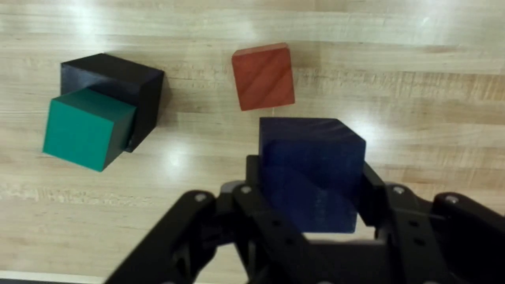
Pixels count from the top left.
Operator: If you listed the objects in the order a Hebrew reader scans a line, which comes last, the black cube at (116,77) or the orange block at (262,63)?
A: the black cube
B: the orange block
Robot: A
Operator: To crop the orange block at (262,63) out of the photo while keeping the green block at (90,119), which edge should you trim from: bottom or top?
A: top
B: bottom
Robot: A
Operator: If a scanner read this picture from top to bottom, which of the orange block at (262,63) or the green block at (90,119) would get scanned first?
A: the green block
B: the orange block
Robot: B
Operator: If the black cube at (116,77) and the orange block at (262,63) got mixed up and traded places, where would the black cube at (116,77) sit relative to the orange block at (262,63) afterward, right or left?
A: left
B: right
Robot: B
